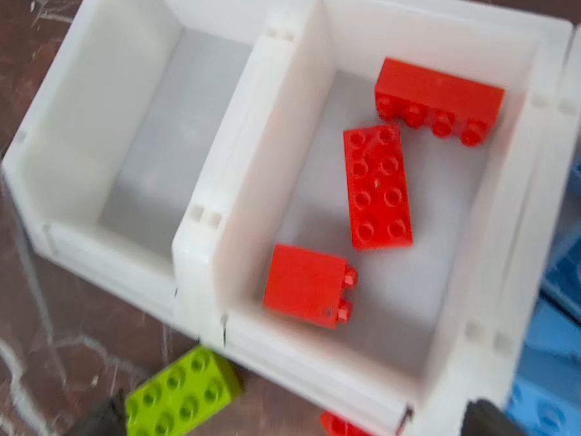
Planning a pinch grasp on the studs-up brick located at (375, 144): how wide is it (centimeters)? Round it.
around 3 centimeters

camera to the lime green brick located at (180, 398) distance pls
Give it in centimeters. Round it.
around 24 centimeters

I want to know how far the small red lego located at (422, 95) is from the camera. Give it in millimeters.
around 234 millimeters

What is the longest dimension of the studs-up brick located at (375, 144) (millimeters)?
around 63 millimeters

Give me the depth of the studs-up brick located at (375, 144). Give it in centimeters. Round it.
around 24 centimeters

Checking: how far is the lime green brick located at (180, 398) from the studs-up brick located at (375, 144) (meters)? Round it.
around 0.17 meters

